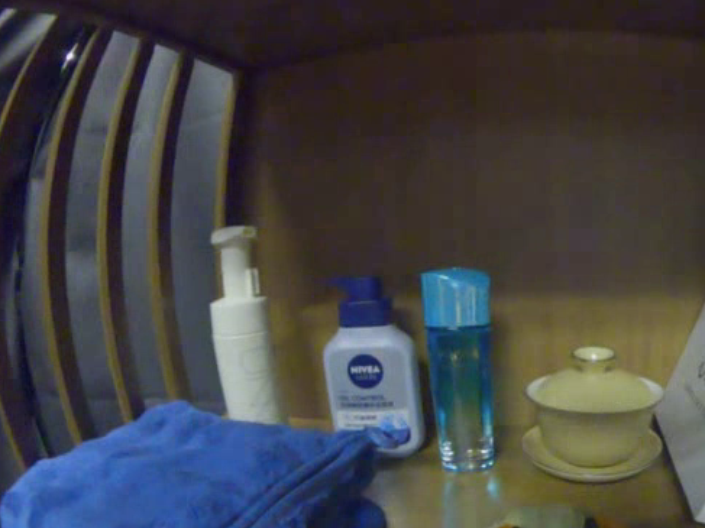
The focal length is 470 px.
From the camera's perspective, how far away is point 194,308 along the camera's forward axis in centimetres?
38.0

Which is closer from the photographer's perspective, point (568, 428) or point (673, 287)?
point (568, 428)

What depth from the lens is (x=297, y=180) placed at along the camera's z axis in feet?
1.304

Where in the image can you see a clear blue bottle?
(459, 369)

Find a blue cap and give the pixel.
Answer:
(458, 298)

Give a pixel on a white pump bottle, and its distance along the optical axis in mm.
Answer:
(245, 340), 324 mm

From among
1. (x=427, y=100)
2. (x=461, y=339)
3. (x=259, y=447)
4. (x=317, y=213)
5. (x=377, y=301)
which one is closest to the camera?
(x=259, y=447)

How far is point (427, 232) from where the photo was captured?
0.352 metres

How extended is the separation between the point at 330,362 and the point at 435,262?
11.4 cm

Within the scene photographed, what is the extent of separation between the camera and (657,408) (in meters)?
0.269

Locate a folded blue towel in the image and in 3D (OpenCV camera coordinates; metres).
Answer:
(184, 521), at (-0.075, 0.099, 0.148)

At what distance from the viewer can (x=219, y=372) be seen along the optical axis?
335 mm

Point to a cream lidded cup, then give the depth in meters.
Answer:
[592,405], 0.208 meters

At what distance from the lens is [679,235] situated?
27.6 cm

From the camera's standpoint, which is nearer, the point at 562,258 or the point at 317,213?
the point at 562,258

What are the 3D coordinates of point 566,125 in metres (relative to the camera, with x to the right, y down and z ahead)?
(0.143, -0.123, 0.310)

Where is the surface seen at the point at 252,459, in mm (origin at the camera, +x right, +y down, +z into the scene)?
(-52, 94, 196)

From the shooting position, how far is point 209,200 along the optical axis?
1.303ft

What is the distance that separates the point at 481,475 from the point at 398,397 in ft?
0.256

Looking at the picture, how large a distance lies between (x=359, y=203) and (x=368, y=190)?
13 millimetres

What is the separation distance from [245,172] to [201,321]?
14.8 cm

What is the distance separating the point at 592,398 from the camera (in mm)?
213
